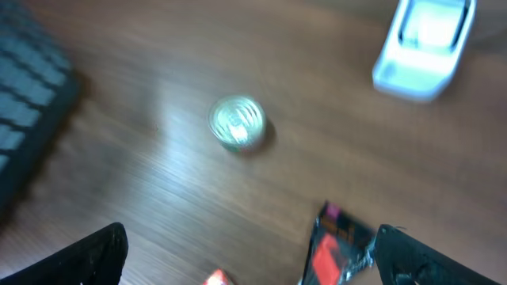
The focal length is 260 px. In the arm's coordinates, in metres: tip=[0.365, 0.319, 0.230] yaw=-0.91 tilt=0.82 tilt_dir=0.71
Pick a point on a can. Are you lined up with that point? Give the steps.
Can: pixel (236, 119)
Going straight down, the gripper lands at: (261, 244)
Error right in the image ~ -0.033 m
Error up in the image ~ 0.158 m
Image right, in the arm's axes = (cos(yaw), sin(yaw)) = (cos(-0.91), sin(-0.91)) = (0.614, -0.790)
Image up, in the arm's axes = (-sin(yaw), cos(yaw)) = (0.790, 0.614)
Move = error right * image right + error up * image up = -0.033 * (0.614, -0.790) + 0.158 * (0.790, 0.614) = (0.105, 0.123) m
Target = tip + move = (0.365, 0.319) + (0.105, 0.123) = (0.470, 0.442) m
Distance to move = sqrt(0.105**2 + 0.123**2) = 0.162 m
Lined up (within 0.02 m)? 0.162 >= 0.02, so no
